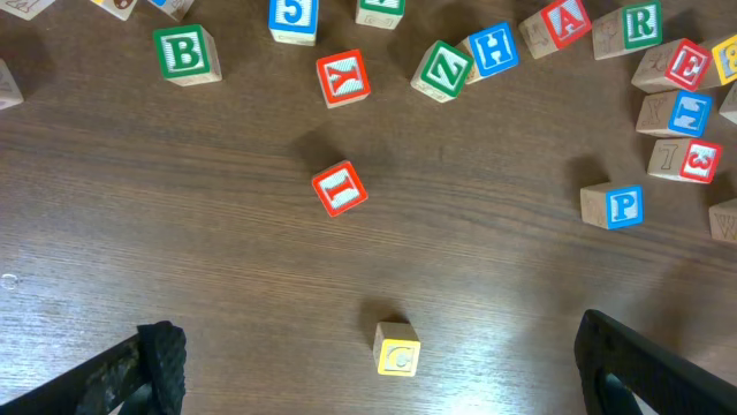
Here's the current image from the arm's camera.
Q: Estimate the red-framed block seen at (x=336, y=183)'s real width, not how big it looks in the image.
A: 0.030 meters or so.
